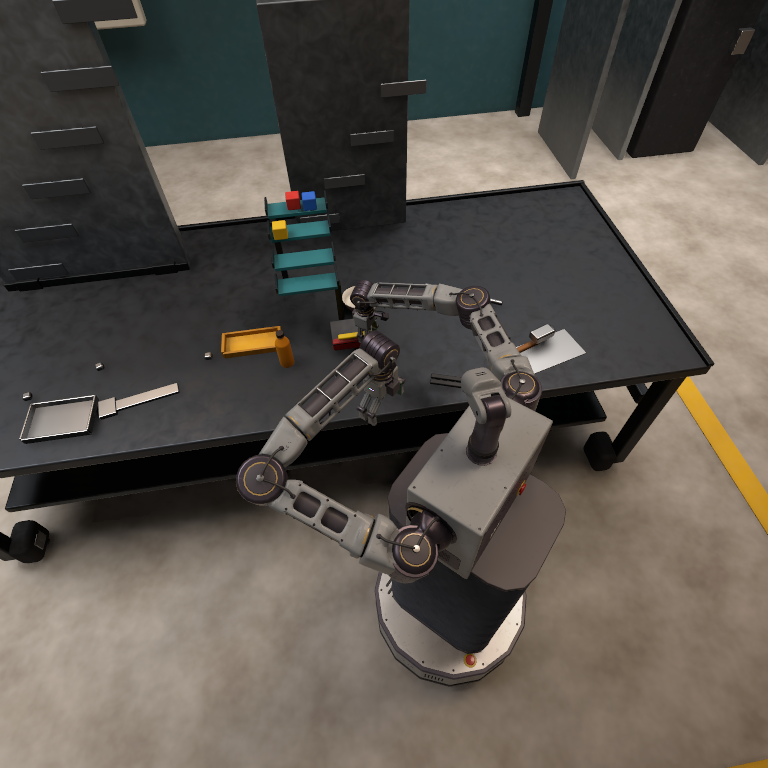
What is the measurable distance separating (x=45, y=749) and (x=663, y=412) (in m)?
3.19

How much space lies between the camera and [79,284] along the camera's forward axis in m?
2.24

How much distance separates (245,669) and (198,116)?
441.4 centimetres

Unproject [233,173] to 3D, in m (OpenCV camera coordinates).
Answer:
(-1.284, -1.795, 4.319)

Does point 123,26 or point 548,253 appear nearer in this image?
point 548,253

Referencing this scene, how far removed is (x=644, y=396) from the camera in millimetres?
2151

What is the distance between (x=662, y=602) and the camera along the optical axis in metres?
2.19

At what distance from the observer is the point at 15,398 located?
186.6 centimetres

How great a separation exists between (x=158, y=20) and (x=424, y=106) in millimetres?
2281

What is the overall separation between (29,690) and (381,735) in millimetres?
1428

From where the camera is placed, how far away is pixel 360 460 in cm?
263.8

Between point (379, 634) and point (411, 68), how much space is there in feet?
14.72

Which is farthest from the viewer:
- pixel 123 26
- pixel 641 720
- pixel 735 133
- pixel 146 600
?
pixel 735 133

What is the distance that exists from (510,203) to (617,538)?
5.567 feet

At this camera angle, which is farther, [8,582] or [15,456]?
[8,582]

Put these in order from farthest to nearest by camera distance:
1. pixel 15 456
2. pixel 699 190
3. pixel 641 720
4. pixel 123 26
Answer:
pixel 699 190 → pixel 123 26 → pixel 641 720 → pixel 15 456

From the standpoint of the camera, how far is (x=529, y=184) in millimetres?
4130

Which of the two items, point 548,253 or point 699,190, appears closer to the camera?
point 548,253

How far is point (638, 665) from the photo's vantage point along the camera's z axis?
2.05 m

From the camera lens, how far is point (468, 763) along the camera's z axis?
1.87 meters

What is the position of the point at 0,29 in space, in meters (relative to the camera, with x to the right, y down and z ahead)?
(-1.143, -1.057, 1.510)

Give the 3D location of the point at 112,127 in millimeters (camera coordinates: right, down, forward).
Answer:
(-950, -898, 1772)

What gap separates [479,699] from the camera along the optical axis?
1992mm
